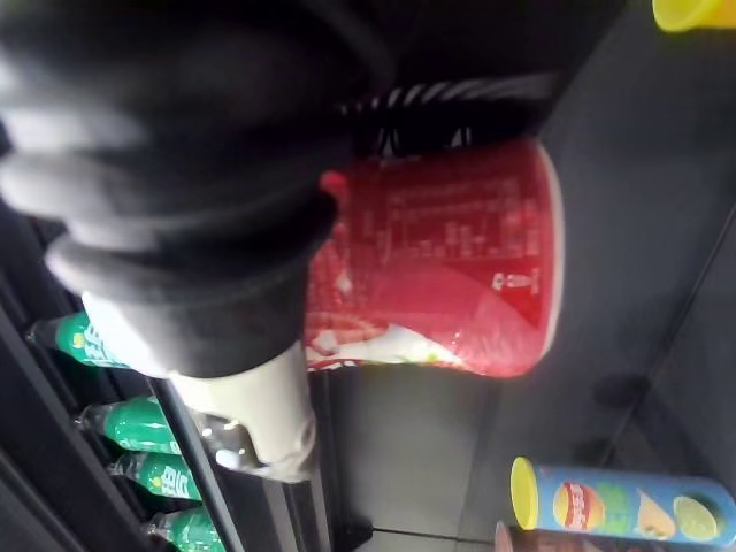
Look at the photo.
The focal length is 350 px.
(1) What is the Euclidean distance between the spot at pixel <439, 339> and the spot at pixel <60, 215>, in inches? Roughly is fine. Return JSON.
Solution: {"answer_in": 3}
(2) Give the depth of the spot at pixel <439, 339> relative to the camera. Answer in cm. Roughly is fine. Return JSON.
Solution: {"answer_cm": 9}
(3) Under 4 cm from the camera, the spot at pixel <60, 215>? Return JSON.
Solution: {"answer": false}
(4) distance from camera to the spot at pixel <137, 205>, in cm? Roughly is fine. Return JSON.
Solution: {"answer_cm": 5}
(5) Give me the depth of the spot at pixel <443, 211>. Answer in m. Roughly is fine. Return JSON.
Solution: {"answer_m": 0.09}
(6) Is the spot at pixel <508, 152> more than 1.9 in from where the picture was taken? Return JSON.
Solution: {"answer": true}
